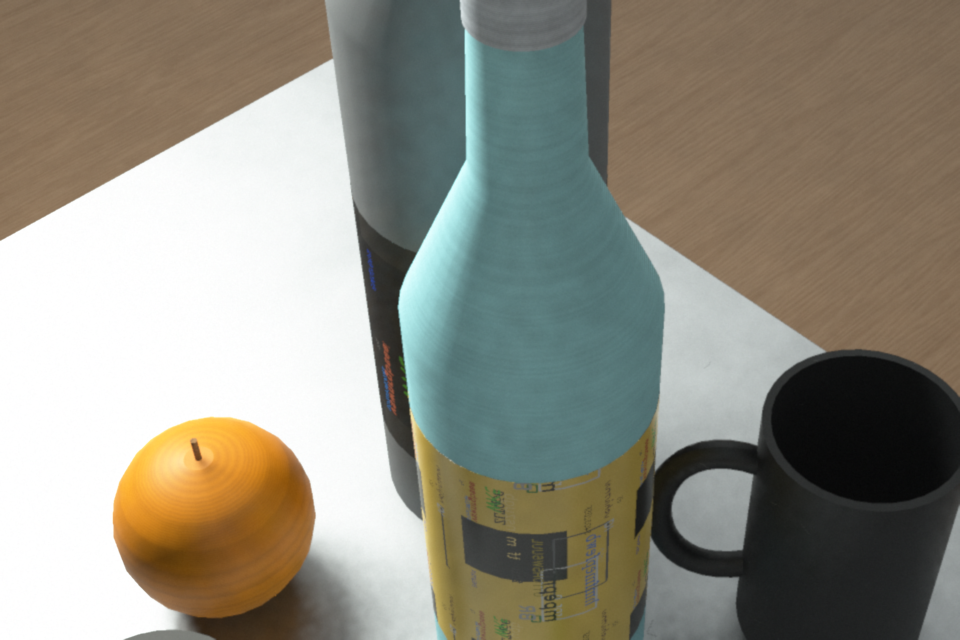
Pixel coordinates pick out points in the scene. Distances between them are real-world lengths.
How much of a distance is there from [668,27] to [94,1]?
31.00 inches

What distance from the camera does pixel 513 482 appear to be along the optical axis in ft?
1.433

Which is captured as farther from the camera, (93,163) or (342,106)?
(93,163)

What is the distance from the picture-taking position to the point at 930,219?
1736 mm

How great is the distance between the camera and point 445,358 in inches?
16.34

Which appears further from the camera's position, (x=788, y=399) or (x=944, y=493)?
(x=788, y=399)

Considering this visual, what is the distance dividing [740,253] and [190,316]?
43.34 inches

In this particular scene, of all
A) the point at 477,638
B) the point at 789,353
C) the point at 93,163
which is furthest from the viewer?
the point at 93,163

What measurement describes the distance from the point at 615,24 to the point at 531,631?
1611 millimetres

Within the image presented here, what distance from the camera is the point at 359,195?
50.4 cm

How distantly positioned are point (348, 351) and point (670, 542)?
0.633 feet

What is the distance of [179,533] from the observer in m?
0.540

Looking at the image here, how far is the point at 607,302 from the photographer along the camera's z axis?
0.407 m

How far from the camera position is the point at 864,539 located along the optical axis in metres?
0.487

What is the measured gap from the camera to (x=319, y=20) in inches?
80.86

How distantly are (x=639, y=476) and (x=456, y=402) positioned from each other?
71 mm

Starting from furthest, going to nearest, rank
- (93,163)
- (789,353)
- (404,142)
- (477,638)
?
(93,163)
(789,353)
(477,638)
(404,142)

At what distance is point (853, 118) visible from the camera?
6.119ft

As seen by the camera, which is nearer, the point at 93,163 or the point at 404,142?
the point at 404,142

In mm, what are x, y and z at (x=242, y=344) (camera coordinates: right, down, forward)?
(-106, 11, 685)

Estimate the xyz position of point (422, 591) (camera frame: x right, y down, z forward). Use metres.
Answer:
(-0.022, 0.105, 0.590)

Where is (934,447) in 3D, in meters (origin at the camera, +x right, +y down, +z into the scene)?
(0.156, 0.044, 0.526)
